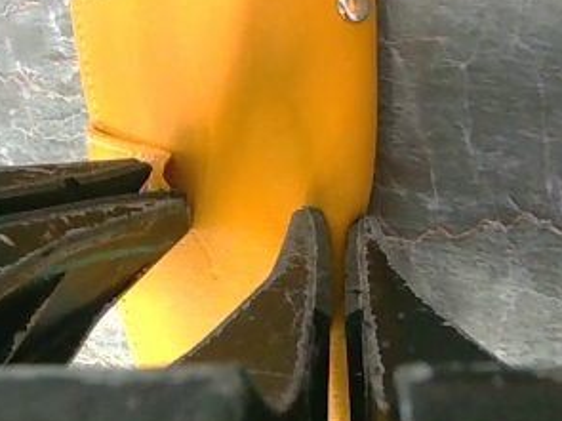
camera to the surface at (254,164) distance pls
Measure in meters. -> Looks like 0.155 m.
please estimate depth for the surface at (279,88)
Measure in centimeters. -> The camera is 14.7 cm from the surface at (279,88).
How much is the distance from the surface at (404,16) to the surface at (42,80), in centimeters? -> Approximately 12.5 cm.
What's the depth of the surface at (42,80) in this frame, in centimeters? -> The camera is 22.4 cm from the surface at (42,80).
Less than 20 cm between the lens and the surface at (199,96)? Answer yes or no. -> Yes.
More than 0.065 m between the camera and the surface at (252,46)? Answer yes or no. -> Yes.
